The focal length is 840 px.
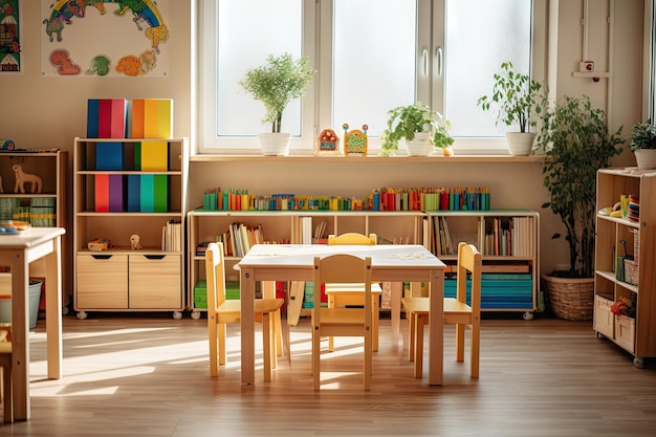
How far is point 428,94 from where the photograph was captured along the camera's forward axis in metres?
6.84

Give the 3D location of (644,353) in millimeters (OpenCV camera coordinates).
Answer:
(1865, 795, 4957)

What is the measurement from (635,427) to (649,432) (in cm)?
8

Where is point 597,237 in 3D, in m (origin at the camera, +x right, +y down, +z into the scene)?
(1.86, 0.13, 5.82)

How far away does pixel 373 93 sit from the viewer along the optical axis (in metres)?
6.86

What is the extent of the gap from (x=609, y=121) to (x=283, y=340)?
3207mm

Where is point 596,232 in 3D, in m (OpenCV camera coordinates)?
(1.86, 0.09, 5.83)

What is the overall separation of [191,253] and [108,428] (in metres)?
2.66

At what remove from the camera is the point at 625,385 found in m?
4.59

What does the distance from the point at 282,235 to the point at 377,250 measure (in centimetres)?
174

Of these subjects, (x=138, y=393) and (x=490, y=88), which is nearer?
(x=138, y=393)

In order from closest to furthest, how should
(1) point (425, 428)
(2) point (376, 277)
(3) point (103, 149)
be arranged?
(1) point (425, 428), (2) point (376, 277), (3) point (103, 149)

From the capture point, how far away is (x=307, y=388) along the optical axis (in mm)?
4477

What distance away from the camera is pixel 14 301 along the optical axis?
3.85 metres

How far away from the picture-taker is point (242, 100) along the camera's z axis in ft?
22.4

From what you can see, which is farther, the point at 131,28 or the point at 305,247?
the point at 131,28

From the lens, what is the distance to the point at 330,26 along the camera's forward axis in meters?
6.77

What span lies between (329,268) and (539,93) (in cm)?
324

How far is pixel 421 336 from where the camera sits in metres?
4.69

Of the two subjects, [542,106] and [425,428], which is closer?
[425,428]

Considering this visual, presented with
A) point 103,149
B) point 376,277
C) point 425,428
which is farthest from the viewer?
point 103,149

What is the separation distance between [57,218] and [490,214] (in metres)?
3.27

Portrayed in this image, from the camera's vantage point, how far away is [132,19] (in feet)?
21.6
